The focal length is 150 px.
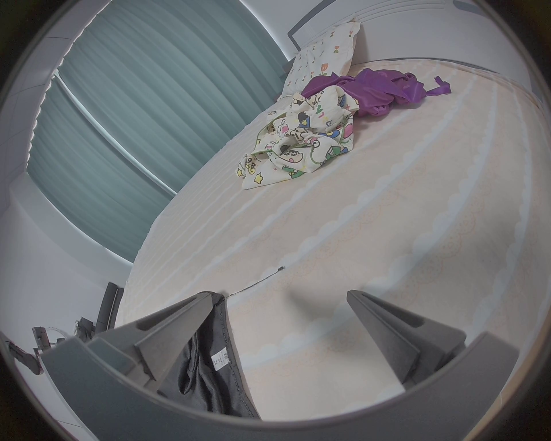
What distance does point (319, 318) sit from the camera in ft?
0.364

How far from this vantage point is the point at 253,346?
0.407ft

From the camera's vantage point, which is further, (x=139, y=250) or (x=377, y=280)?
(x=139, y=250)

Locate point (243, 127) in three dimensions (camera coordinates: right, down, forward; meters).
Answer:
(-0.311, -0.922, 1.299)

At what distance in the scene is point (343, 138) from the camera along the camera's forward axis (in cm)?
19.4

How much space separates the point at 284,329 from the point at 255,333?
35mm

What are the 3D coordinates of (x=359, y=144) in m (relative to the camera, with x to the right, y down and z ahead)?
(0.134, -0.122, 0.202)

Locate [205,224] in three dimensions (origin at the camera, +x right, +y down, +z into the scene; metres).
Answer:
(-0.173, 0.009, 0.354)

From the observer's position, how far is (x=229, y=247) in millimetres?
240

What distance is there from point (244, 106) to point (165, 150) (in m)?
0.878

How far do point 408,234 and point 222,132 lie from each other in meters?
1.584

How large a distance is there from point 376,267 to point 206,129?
5.257 feet

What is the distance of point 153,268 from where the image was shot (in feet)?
1.514

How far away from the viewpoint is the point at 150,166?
1.198m

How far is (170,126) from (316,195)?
1.594 meters

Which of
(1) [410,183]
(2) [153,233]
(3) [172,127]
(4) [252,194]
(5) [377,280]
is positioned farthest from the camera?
(3) [172,127]

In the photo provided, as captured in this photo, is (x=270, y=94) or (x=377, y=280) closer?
(x=377, y=280)

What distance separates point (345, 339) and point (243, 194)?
0.302 m

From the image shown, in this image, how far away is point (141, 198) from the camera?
52.58 inches

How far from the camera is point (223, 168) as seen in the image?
1.947ft

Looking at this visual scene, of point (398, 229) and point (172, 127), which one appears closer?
point (398, 229)

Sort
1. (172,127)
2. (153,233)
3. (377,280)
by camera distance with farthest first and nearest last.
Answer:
(172,127) > (153,233) > (377,280)

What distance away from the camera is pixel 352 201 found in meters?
0.157
